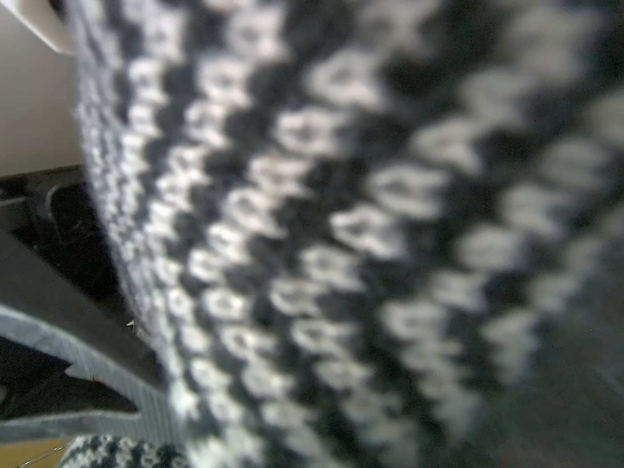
The estimated depth of the spot at (63, 311) from the camera is 2.2 inches.
The z-distance from the camera to the spot at (52, 432) is 2.6 inches.
The distance of the spot at (29, 71) from the spot at (63, 311) is about 2.4 inches.
The spot at (78, 307) lies at roughly 2.2 inches from the camera.
From where the picture was taken, the spot at (20, 74) is about 2.4 inches away.
